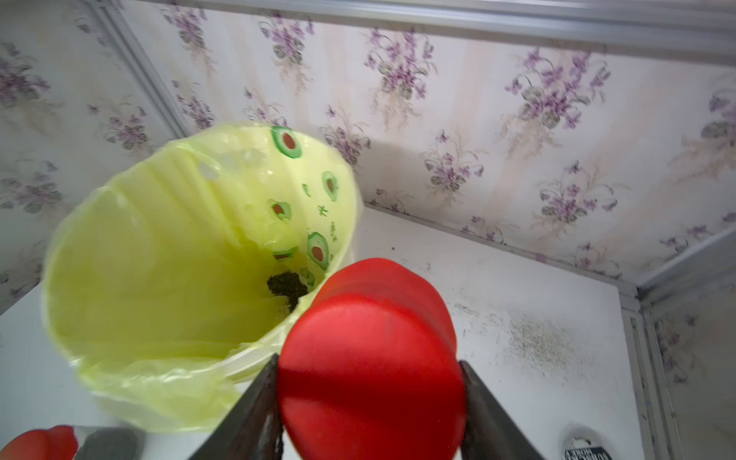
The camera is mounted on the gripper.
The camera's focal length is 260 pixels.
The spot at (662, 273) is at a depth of 49 cm.
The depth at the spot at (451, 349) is 8 cm.
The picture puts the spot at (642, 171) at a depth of 41 cm.
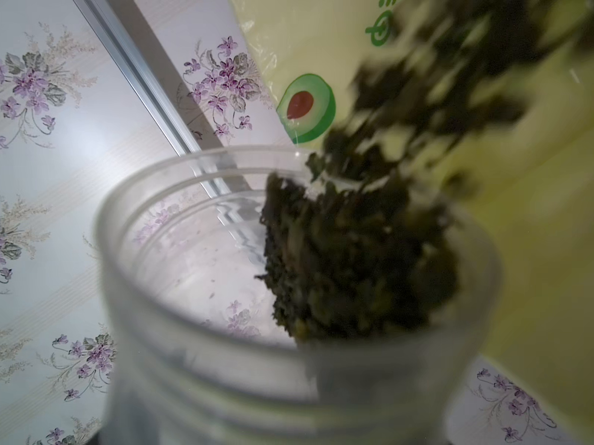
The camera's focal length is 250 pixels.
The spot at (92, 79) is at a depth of 30 cm.
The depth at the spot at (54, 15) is 27 cm.
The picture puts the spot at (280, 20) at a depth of 15 cm.
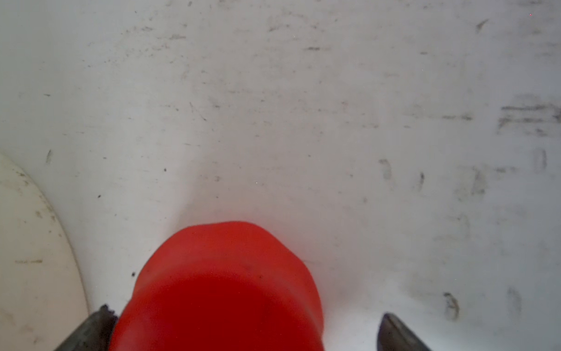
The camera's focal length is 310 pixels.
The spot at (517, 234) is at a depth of 11 cm.
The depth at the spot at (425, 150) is 12 cm.
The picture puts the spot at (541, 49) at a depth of 11 cm.
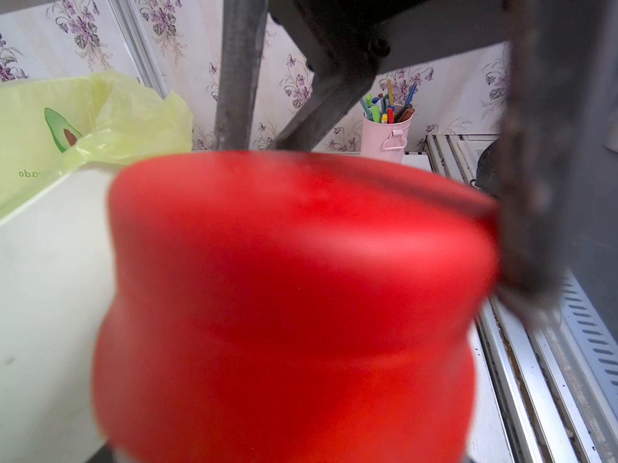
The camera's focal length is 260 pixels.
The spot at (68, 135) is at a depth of 21 cm.
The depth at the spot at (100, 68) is 55 cm.
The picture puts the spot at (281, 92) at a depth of 68 cm.
